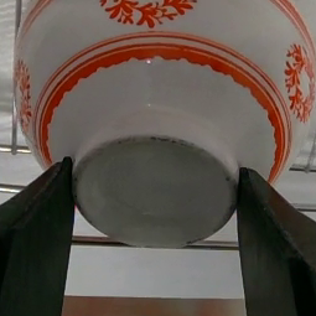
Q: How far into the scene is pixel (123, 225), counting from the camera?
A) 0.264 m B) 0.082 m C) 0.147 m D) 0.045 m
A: C)
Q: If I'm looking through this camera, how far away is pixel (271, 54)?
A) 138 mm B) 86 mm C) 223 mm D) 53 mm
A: A)
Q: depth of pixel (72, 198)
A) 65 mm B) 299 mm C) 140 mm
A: C)
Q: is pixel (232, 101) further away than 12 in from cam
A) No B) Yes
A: A)
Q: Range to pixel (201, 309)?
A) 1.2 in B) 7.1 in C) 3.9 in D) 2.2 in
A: B)
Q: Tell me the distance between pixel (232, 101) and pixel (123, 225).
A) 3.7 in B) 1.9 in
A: B)
